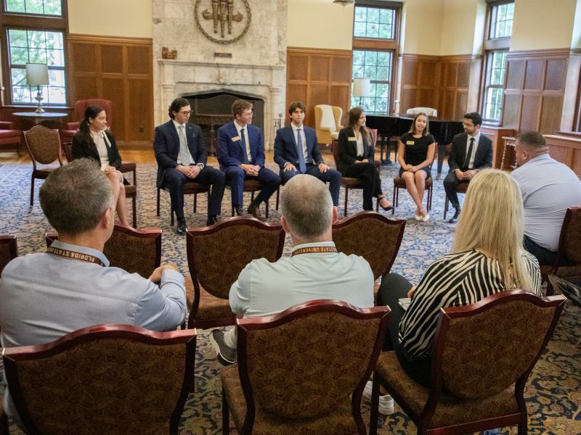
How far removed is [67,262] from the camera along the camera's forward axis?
1603 millimetres

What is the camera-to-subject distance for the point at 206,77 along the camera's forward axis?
37.2 feet

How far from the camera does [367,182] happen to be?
20.9 feet

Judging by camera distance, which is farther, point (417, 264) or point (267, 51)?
point (267, 51)

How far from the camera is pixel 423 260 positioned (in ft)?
16.1

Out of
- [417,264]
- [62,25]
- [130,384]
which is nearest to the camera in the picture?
[130,384]

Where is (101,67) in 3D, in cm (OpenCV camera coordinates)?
(-377, -299, 1120)

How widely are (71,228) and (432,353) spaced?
1.17 m

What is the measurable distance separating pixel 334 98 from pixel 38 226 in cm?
820

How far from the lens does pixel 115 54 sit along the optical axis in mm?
11164

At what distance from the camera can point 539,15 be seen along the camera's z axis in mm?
10020

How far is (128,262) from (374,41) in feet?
36.7

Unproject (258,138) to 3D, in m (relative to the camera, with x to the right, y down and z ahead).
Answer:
(-0.36, -0.89, 6.28)

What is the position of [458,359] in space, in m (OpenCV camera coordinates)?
(0.54, 0.45, 1.77)

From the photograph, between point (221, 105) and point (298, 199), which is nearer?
point (298, 199)

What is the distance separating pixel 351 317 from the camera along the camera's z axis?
1.60 meters

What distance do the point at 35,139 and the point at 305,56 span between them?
7.10m

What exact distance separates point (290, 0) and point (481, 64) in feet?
14.0

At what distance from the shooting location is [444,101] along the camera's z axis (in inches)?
511

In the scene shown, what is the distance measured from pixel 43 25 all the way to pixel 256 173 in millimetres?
7421

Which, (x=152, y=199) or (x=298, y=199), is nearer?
(x=298, y=199)

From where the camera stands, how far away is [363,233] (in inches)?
120

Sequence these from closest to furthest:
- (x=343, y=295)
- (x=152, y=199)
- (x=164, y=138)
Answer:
(x=343, y=295)
(x=164, y=138)
(x=152, y=199)
